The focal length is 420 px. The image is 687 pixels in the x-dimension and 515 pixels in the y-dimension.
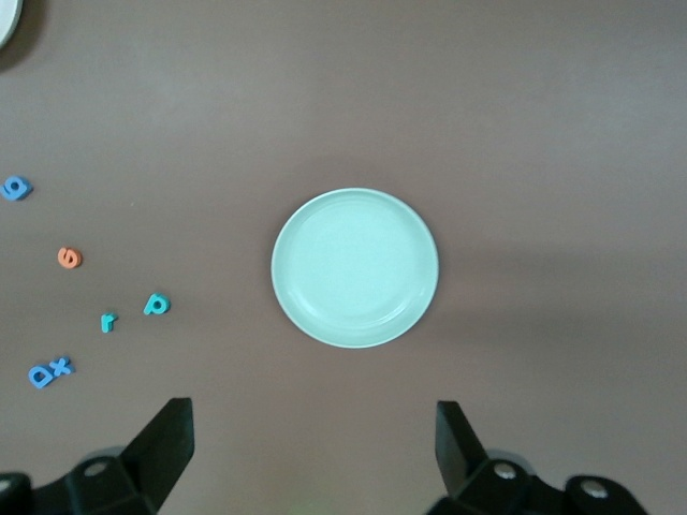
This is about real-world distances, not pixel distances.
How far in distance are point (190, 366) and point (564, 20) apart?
2.027ft

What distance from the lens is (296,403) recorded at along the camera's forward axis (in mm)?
572

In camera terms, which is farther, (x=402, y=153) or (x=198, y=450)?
(x=198, y=450)

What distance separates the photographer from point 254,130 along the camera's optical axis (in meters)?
0.49

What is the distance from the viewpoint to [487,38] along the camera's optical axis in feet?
1.49

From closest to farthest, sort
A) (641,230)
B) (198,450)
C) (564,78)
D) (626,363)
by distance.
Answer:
(564,78)
(641,230)
(626,363)
(198,450)

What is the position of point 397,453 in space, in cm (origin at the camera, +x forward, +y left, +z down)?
(58.2, -7.2, 27.3)

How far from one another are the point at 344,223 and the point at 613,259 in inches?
13.09

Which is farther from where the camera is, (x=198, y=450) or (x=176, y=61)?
(x=198, y=450)

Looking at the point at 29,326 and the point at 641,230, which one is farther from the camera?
the point at 29,326

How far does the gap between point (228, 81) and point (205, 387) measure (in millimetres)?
400

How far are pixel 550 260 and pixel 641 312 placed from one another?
0.14 m

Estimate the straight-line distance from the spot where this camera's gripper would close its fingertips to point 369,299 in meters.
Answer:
0.36

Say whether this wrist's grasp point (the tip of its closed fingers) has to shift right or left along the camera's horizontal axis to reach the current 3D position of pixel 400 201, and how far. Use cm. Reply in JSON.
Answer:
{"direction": "right", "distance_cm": 7.3}

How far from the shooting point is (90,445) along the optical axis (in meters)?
0.60

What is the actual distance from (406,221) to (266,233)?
0.565 ft

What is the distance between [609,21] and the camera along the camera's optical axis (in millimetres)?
445

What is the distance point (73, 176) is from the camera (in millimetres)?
512

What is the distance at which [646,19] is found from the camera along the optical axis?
44.4 centimetres

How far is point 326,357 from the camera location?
1.815 ft

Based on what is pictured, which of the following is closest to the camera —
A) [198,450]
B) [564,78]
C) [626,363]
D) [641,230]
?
[564,78]

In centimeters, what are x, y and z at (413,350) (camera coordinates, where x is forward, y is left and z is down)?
(54.4, -8.8, 11.9)

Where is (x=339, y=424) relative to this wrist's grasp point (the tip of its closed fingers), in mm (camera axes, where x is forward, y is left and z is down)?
(412, -2, 170)

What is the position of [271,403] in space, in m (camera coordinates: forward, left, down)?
(0.574, 0.104, 0.200)

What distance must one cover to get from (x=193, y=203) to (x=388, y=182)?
24.0cm

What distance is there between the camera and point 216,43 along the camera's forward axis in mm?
469

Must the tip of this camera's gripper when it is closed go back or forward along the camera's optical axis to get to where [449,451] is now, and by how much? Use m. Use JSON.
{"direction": "back", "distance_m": 0.034}
